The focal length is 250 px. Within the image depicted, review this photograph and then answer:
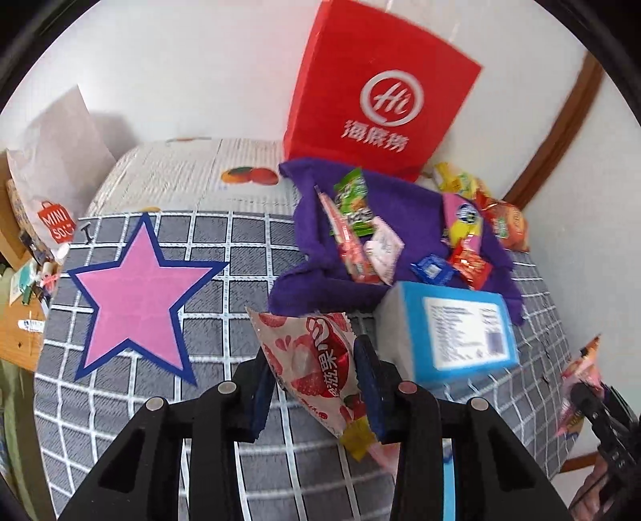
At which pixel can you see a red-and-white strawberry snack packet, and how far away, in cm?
[317,361], 10.6 cm

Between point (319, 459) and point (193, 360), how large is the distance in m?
0.131

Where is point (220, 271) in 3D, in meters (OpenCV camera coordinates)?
(-0.093, -0.006, 0.227)

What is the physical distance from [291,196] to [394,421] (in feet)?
0.978

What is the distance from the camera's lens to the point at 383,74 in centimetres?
21.3

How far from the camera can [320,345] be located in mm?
109

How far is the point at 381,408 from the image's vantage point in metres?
0.070

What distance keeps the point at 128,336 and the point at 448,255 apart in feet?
1.339

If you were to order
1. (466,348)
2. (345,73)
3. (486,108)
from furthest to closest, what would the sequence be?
(486,108) → (345,73) → (466,348)

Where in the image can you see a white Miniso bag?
(51, 176)

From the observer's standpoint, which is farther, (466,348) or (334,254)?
(334,254)

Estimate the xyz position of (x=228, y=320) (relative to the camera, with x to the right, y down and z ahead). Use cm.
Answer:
(-7.7, 3.7, 20.5)

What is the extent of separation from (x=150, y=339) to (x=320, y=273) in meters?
0.162

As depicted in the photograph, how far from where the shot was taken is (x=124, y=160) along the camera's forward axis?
0.927 ft

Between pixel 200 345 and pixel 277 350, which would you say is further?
pixel 200 345

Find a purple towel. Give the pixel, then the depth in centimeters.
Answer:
(403, 216), 34.9 centimeters

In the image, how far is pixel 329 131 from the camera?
0.955 ft

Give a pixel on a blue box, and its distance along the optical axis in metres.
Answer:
[460, 332], 0.188 metres

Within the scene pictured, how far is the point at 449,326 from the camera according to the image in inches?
7.42

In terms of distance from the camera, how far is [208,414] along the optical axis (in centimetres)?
6.2

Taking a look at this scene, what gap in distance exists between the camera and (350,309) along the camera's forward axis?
0.782 ft
